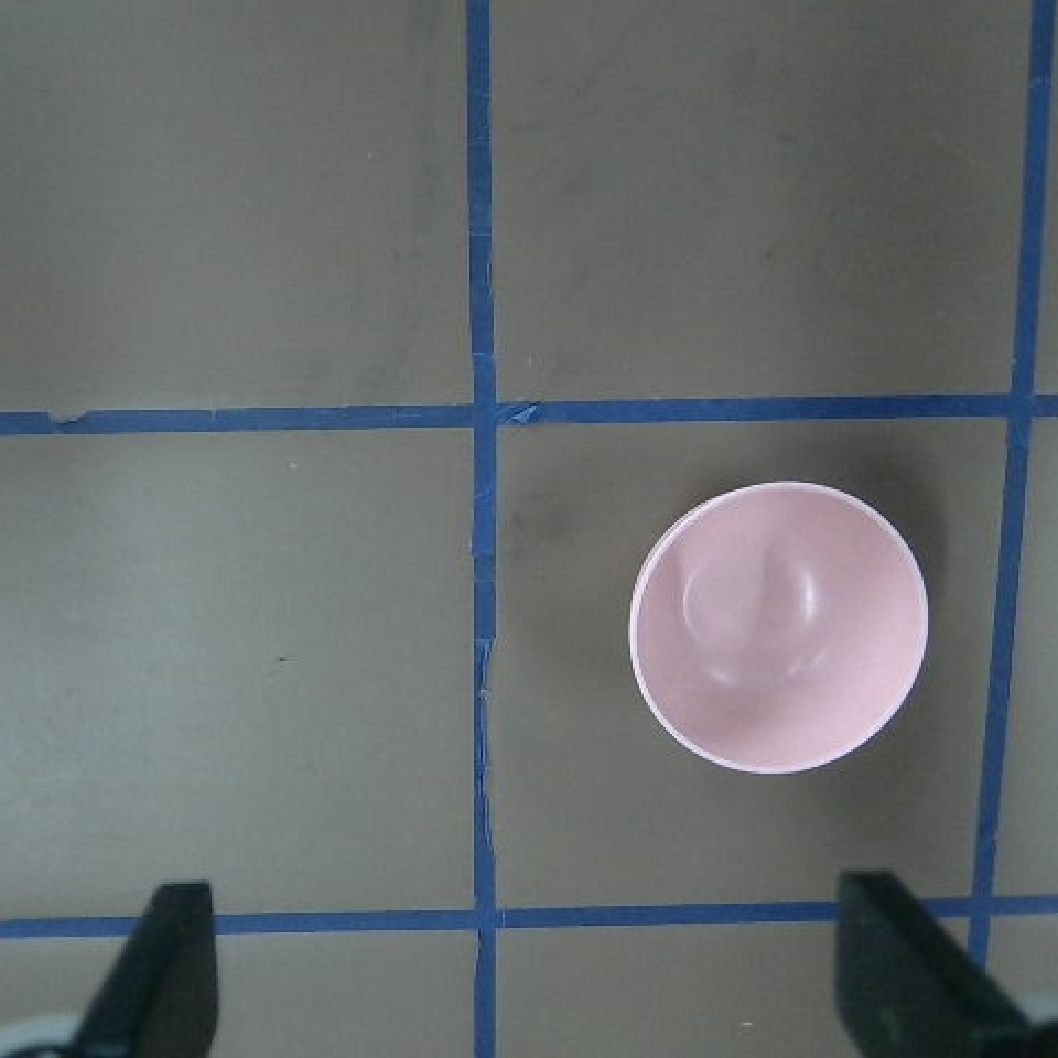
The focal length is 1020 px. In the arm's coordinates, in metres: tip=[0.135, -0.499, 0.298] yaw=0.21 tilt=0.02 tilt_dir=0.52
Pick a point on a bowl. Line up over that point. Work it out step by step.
Bowl: at (781, 629)
Where the gripper would land: (464, 596)
Offset right in the image ≈ 0.141 m
Offset up in the image ≈ -0.019 m
Image right, in the arm's axes = (cos(yaw), sin(yaw)) = (cos(0.21), sin(0.21)) = (0.978, 0.208)
Image up, in the arm's axes = (-sin(yaw), cos(yaw)) = (-0.208, 0.978)
Move = offset right · image right + offset up · image up = 0.141 · (0.978, 0.208) + (-0.019) · (-0.208, 0.978) = (0.142, 0.011) m
New position = tip + move = (0.135, -0.499) + (0.142, 0.011) = (0.277, -0.488) m
Distance to move = √(0.142² + 0.011²) = 0.142 m
Lined up before moving (within 0.02 m)? 0.142 ≥ 0.02, so no
